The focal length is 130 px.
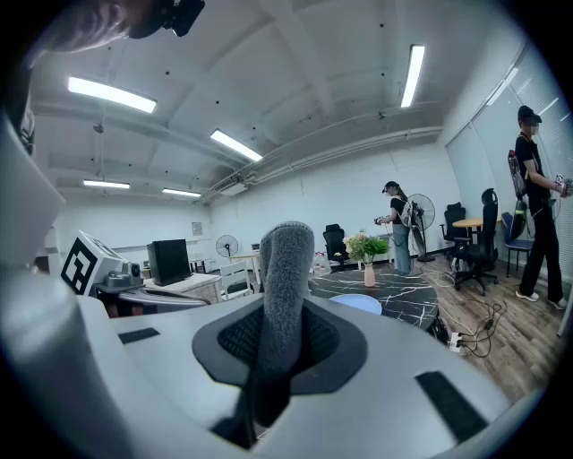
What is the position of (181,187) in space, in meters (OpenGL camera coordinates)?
(-3.473, 1.299, -3.685)

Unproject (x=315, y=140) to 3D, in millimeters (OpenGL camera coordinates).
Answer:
(742, 2251, -3104)

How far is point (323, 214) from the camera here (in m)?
3.360

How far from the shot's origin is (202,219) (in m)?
5.052

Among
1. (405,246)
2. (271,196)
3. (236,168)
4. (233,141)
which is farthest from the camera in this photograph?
(271,196)

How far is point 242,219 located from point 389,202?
435.8 centimetres

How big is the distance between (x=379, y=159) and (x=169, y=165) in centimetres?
534.0

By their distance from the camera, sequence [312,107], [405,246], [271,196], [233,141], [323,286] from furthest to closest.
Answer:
1. [271,196]
2. [312,107]
3. [233,141]
4. [405,246]
5. [323,286]

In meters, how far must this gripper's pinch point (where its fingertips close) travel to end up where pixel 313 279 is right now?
0.967

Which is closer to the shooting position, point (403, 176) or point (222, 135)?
point (222, 135)

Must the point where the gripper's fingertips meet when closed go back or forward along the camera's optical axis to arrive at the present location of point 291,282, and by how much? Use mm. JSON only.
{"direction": "back", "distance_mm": 28}

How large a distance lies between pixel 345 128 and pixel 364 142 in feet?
2.370

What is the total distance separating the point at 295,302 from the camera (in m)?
0.074

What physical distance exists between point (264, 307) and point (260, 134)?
149.95 inches

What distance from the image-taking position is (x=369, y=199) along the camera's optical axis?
2.856 m

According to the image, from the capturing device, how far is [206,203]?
5.353 m

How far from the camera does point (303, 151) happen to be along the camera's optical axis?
3.274 m

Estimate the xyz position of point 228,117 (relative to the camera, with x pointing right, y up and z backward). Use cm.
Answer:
(-121.1, 228.0, -222.9)

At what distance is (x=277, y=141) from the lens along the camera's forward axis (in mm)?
3341

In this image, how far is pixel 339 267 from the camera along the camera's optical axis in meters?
2.972

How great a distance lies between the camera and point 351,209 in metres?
3.053

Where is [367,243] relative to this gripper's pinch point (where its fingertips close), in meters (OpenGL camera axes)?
(0.441, -0.034, -0.556)

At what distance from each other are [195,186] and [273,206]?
286.9 cm

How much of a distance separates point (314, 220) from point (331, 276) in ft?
8.494

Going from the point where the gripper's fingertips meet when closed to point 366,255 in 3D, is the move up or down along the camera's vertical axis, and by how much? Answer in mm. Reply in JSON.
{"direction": "down", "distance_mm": 108}

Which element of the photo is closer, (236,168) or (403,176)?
(403,176)

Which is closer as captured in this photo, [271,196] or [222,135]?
[222,135]
